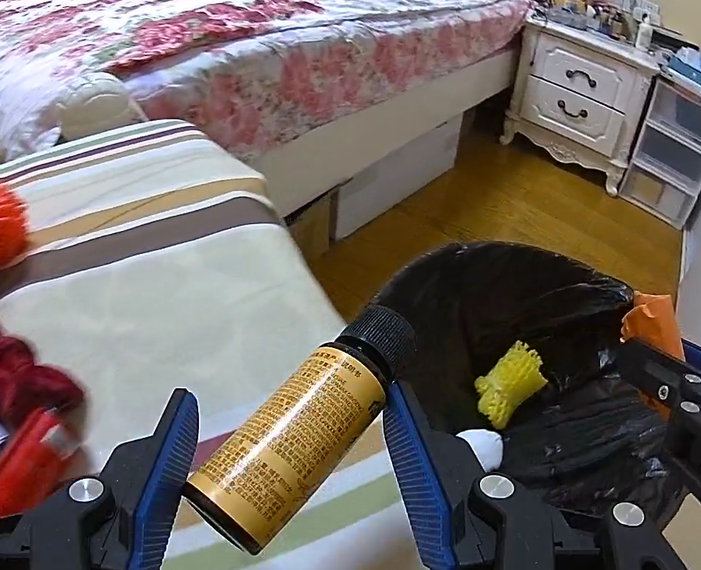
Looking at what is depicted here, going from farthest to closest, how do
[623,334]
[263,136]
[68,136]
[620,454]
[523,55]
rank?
1. [523,55]
2. [263,136]
3. [68,136]
4. [620,454]
5. [623,334]

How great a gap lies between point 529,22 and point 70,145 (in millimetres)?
1644

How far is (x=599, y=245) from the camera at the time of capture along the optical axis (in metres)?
1.37

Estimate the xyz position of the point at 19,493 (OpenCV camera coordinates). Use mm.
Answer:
(-111, 73, 118)

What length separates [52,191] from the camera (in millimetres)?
285

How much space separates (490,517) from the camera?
72mm

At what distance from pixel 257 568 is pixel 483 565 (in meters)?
0.10

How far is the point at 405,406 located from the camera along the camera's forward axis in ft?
0.34

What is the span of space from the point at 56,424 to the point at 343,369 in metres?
0.11

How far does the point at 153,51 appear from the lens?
0.55 meters

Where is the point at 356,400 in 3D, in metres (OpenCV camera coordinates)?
(0.002, 0.027, 0.106)

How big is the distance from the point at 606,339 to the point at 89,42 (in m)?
0.79

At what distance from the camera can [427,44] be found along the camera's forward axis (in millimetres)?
1029

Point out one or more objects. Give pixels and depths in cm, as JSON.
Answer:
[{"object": "black cap", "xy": [378, 334], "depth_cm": 11.9}, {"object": "small amber bottle", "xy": [287, 449], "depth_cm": 9.4}]

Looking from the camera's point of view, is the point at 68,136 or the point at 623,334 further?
the point at 68,136

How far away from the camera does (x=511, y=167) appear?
1667 millimetres

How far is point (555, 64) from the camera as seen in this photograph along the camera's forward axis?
1.47 metres

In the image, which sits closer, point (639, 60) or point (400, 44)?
point (400, 44)
